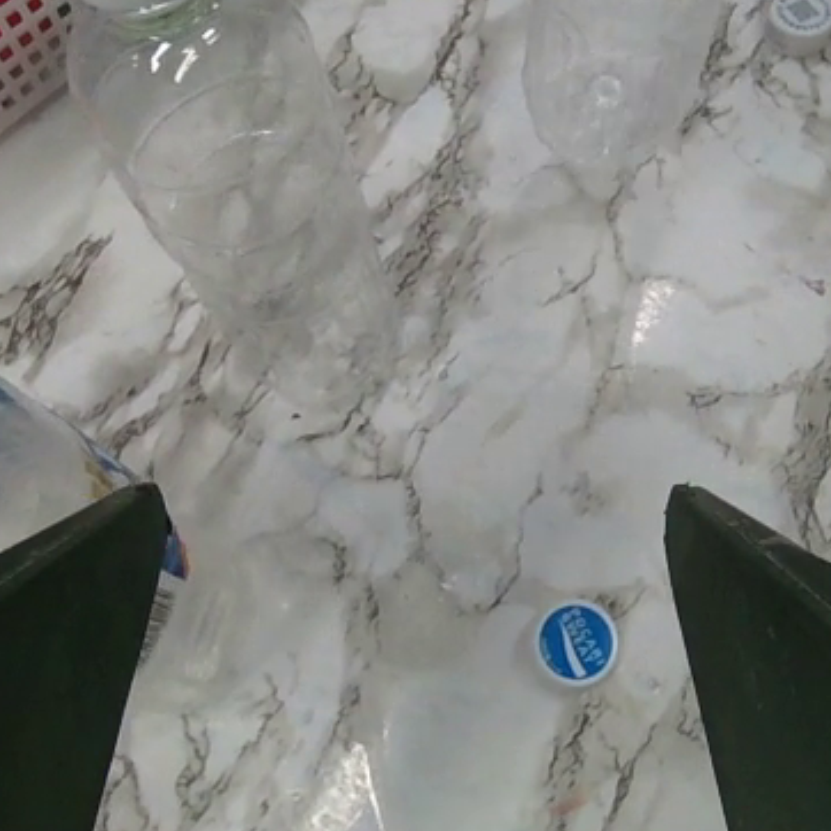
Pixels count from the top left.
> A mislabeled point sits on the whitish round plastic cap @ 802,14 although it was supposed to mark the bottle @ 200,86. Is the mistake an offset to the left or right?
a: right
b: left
a: right
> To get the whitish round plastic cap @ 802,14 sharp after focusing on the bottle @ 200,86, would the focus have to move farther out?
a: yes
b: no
a: yes
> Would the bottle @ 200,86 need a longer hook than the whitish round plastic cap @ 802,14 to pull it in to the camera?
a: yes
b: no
b: no
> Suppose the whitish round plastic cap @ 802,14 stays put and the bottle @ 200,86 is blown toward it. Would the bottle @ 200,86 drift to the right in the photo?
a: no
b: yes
b: yes
